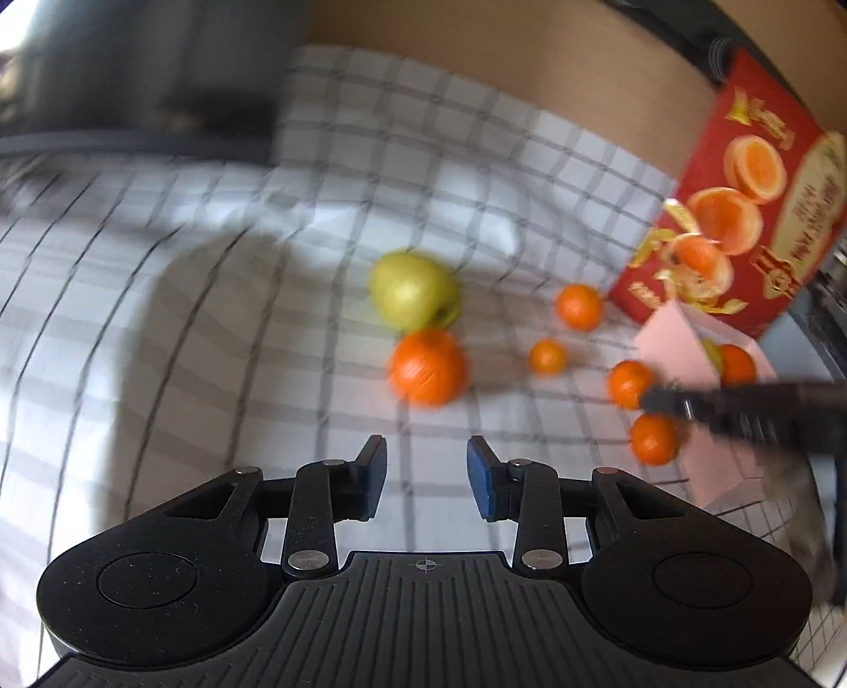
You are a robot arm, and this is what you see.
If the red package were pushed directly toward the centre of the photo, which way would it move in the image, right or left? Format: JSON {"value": "left"}
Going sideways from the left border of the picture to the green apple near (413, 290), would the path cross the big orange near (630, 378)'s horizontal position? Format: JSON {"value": "no"}
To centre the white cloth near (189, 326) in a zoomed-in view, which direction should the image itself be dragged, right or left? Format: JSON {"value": "right"}
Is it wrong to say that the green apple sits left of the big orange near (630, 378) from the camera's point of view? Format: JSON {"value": "no"}
